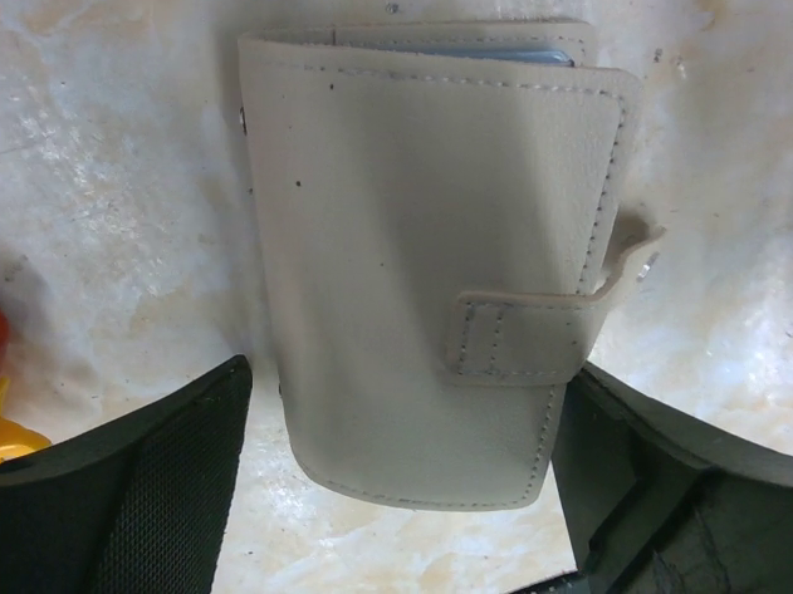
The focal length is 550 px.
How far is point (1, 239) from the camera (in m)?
0.124
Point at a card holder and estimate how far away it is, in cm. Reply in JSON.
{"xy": [439, 161], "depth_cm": 9.0}
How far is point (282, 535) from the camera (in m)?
0.190
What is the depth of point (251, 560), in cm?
19.4
